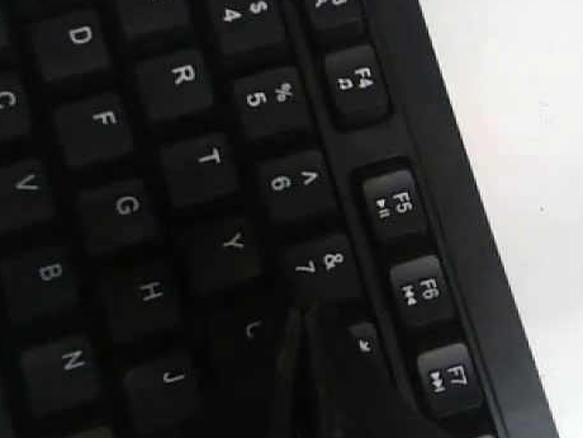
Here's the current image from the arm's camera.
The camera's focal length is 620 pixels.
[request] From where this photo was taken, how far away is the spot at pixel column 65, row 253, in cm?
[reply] Approximately 13.0 centimeters.
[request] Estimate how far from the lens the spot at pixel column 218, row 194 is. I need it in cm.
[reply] Approximately 13.1 centimeters.
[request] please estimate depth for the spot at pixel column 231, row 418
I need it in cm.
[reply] Approximately 7.7 centimeters.
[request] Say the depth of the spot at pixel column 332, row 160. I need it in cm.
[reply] Approximately 13.6 centimeters.
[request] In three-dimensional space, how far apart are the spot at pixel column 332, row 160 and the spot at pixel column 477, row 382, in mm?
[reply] Approximately 55 millimeters.
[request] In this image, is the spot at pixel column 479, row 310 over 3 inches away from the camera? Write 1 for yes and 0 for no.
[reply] 1
